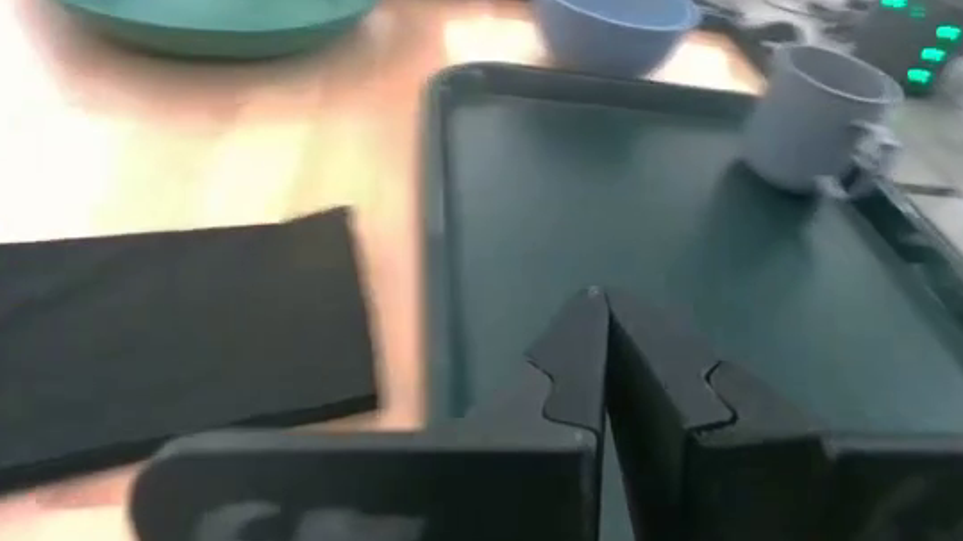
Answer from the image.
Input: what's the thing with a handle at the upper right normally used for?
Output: It's normally used for drinking hot drinks like coffee or tea.
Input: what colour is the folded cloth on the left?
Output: The cloth is black.
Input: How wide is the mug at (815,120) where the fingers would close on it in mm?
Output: 101 mm.
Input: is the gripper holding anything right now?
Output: No, nothing visible in the jaws.
